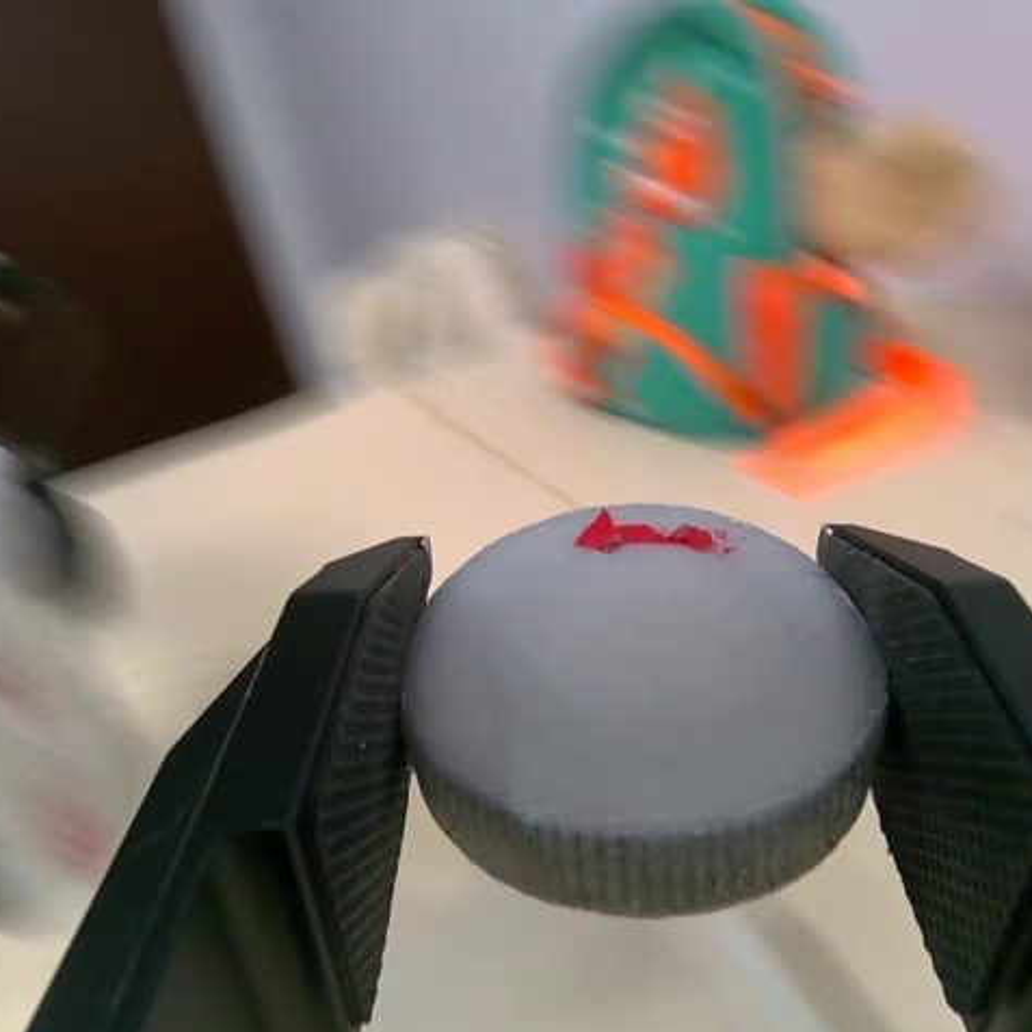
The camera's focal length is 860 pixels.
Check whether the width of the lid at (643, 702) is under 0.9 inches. no
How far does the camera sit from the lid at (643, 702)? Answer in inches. about 3.0 inches
